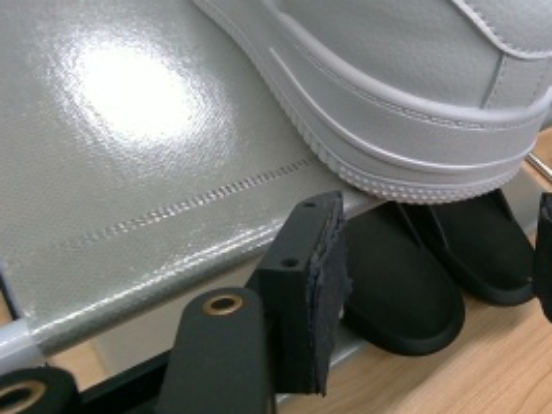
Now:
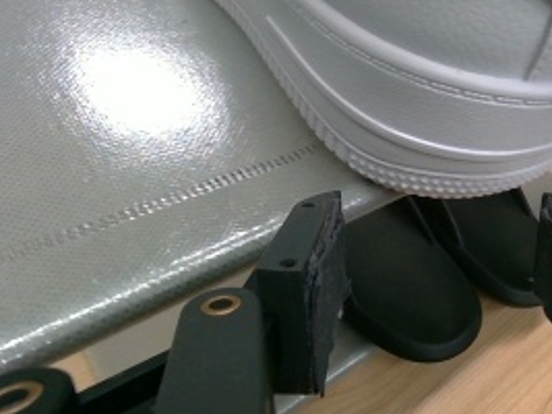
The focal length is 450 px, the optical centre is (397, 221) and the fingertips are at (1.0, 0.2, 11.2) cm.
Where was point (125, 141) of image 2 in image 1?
[149, 154]
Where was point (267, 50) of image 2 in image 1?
[270, 74]
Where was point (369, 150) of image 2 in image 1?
[355, 163]
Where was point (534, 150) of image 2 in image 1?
[492, 164]
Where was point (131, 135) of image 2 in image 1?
[154, 149]
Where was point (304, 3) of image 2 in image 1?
[302, 41]
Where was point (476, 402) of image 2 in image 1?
[458, 396]
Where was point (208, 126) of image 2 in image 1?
[218, 141]
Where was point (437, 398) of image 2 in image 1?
[422, 392]
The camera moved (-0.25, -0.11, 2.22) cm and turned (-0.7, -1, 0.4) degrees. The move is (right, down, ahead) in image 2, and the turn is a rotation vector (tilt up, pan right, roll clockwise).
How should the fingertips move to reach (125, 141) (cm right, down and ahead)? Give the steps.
Same point in image 1: (149, 154)
Lens distortion: small
Corrected for the turn = (149, 154) rotated by (0.7, 1, -0.4) degrees = (158, 151)
Parallax in x = 158 - 125 = 33 px
Pixels from centre = 158 - 397 = -239 px
Depth = (focal length * move right - pixels from centre * move ahead) / parallax = (450 * (-0.25) - (-239) * 2.22) / 33 = (-112.5 - (-530.58)) / 33 = 418.08 / 33 = 12.7 cm
Right of the camera = (x - centre x) * depth / focal length = (125 - 397) * 12.7 / 450 = -7.7 cm
Down from the camera = (y - centre y) * depth / focal length = (141 - 221) * 12.7 / 450 = -2.3 cm
From the fingertips = (right, down, depth) - fingertips = (-7.7, -2.3, 12.7) - (1.0, 0.2, 11.2) = (-8.7, -2.5, 1.5) cm
Would the fingertips close on that exact spot? no
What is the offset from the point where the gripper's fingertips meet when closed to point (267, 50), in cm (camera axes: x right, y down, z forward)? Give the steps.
Same point in image 1: (270, 74)
Lens distortion: small
Corrected for the turn = (270, 74) rotated by (0.7, 1, -0.4) degrees = (277, 69)
Parallax in y = 69 - 50 = 19 px
Pixels from centre = 69 - 221 = -152 px
Depth = (focal length * move down - pixels from centre * move ahead) / parallax = (450 * (-0.11) - (-152) * 2.22) / 19 = (-49.5 - (-337.44)) / 19 = 287.94 / 19 = 15.2 cm
Right of the camera = (x - centre x) * depth / focal length = (267 - 397) * 15.2 / 450 = -4.4 cm
Down from the camera = (y - centre y) * depth / focal length = (50 - 221) * 15.2 / 450 = -5.8 cm
From the fingertips = (right, down, depth) - fingertips = (-4.4, -5.8, 15.2) - (1.0, 0.2, 11.2) = (-5.4, -6.0, 4.0) cm
Would the fingertips close on that exact spot? no
